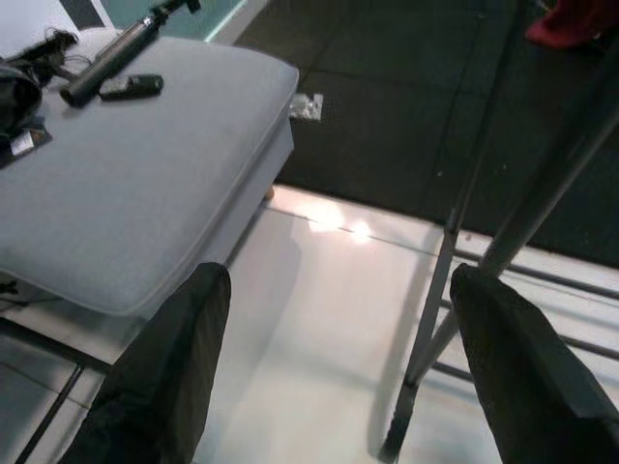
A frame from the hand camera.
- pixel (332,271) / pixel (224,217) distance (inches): 11.9
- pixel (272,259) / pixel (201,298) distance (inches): 31.7
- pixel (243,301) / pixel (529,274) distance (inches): 21.4
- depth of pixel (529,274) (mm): 659
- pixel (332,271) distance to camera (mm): 852
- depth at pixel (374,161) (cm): 93.6
